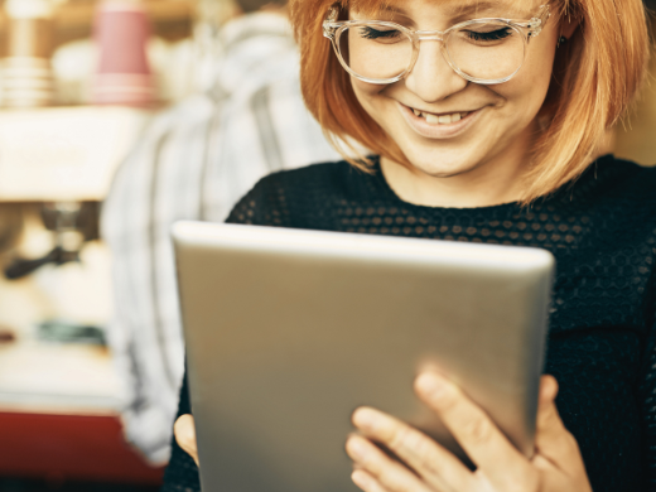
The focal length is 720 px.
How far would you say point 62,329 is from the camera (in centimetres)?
149

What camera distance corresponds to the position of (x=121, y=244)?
132 centimetres

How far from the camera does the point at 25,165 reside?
141cm

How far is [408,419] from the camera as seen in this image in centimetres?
47

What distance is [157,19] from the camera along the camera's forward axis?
5.12 ft

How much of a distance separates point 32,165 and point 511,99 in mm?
1076

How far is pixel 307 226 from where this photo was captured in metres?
0.83

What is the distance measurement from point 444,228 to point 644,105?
30.8 inches

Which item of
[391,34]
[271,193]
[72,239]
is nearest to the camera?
[391,34]

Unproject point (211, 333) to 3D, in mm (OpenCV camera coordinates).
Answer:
(-78, 59, 479)

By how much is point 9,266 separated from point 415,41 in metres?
1.09

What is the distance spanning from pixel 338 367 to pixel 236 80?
3.35 feet

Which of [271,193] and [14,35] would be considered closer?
[271,193]

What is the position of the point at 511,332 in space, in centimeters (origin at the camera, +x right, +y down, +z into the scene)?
(11, 5, 41)

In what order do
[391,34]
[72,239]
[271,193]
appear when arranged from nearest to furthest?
1. [391,34]
2. [271,193]
3. [72,239]

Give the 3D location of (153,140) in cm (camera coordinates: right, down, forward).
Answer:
(-33, -20, 134)

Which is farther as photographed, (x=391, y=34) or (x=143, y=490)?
(x=143, y=490)

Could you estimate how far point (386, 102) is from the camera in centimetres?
67

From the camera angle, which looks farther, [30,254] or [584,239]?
[30,254]

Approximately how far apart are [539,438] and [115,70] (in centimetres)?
119

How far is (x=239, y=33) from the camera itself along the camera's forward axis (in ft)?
4.54

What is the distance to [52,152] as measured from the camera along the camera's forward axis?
140 cm

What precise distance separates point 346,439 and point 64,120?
3.64 feet
